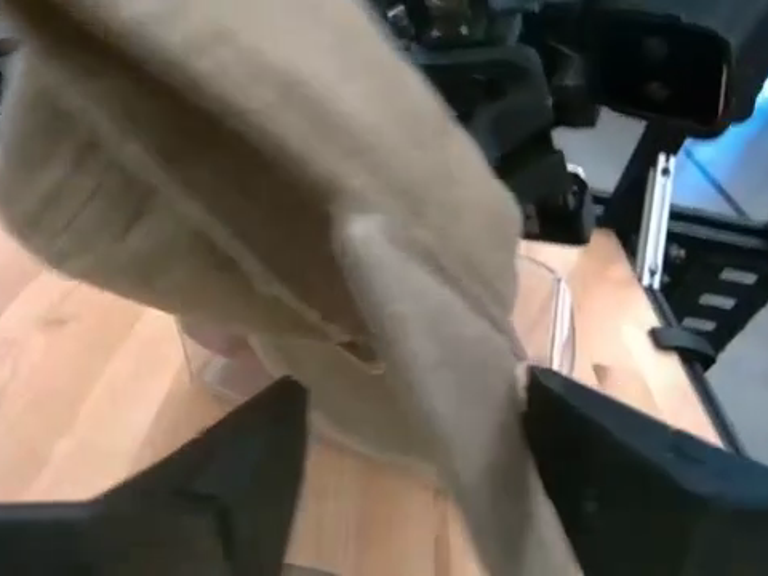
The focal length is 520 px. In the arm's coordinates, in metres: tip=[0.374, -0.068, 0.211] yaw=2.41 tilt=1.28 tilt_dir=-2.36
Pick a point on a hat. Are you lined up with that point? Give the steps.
Hat: pixel (264, 240)
Spot straight below the gripper: (412, 383)
Gap right in the image ≈ -0.034 m
Gap up in the image ≈ 0.014 m
Image right, in the arm's axes = (cos(yaw), sin(yaw)) = (cos(2.41), sin(2.41)) = (-0.744, 0.668)
Image up, in the arm's axes = (-sin(yaw), cos(yaw)) = (-0.668, -0.744)
Move = gap right · image right + gap up · image up = -0.034 · (-0.744, 0.668) + 0.014 · (-0.668, -0.744) = (0.016, -0.033) m
Goal = tip + move = (0.374, -0.068) + (0.016, -0.033) = (0.390, -0.101) m
Distance to move = √(0.016² + (-0.033)²) = 0.037 m
Lined up (within 0.02 m)? 0.037 ≥ 0.02, so no
